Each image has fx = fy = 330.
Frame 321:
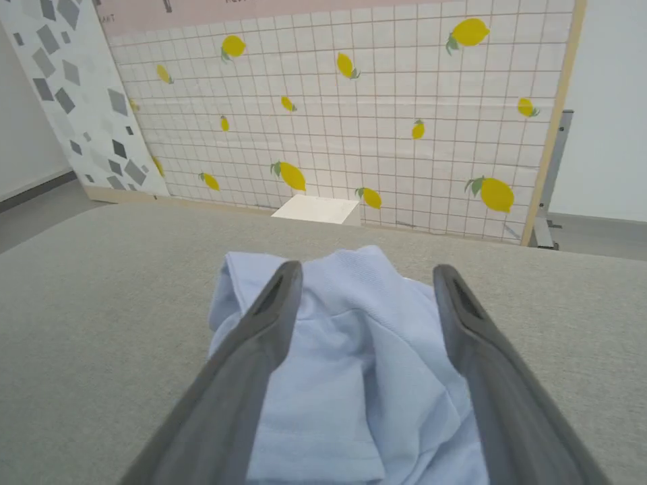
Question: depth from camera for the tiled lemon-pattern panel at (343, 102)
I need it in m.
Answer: About 0.807 m from the camera.

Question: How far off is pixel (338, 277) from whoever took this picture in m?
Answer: Estimated at 0.174 m.

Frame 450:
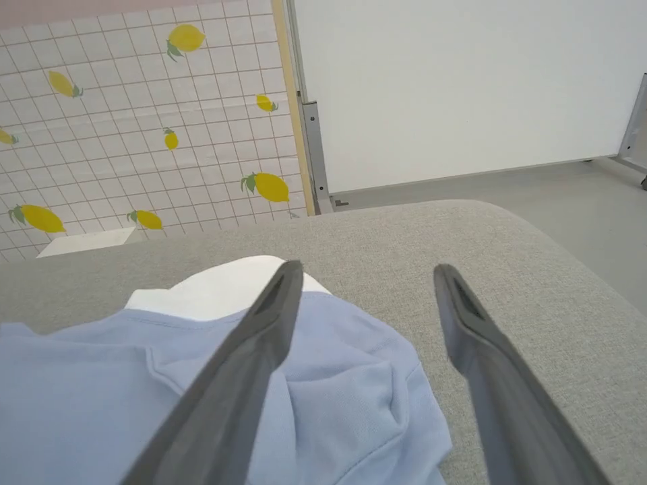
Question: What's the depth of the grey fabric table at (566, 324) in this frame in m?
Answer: 0.245 m from the camera.

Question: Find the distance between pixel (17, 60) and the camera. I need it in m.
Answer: Looks like 0.678 m.

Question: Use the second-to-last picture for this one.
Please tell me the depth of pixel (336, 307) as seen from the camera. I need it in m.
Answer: Close to 0.167 m.

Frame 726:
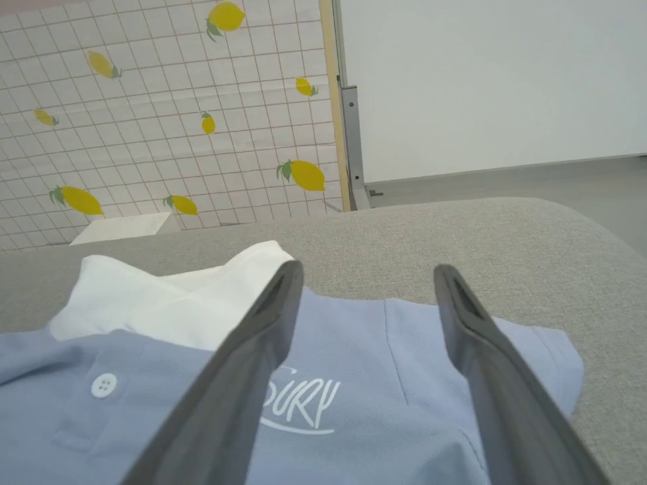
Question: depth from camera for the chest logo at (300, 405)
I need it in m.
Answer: Approximately 0.183 m.

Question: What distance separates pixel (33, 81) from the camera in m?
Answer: I'd estimate 0.709 m.

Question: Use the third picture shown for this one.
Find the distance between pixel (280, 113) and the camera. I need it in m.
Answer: That's 0.741 m.

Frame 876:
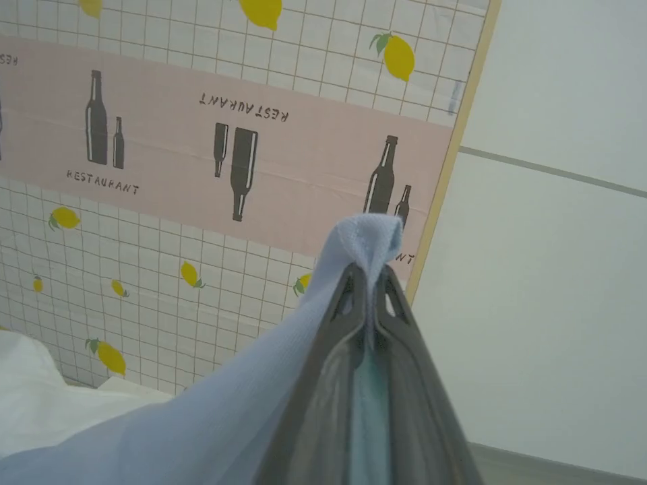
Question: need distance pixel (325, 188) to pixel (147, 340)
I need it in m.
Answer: Straight line: 0.567 m.

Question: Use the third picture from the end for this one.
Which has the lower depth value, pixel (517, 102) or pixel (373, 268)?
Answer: Pixel (373, 268) is the nearer one.

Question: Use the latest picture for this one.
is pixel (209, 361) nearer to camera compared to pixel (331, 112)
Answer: no

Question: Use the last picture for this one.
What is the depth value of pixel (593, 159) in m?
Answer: Roughly 0.643 m.

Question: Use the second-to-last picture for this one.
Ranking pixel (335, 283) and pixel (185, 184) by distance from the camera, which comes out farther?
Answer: Farther: pixel (185, 184)

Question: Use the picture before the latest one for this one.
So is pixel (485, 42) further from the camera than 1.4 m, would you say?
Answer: no

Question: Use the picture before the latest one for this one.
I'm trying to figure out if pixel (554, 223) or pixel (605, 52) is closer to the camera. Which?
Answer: pixel (554, 223)

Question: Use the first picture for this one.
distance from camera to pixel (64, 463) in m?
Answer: Estimated at 0.217 m.

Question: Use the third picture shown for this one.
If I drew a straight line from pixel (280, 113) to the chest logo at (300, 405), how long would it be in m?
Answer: Straight line: 0.676 m.

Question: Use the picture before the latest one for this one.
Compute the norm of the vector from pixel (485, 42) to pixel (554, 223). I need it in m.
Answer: ~0.696 m

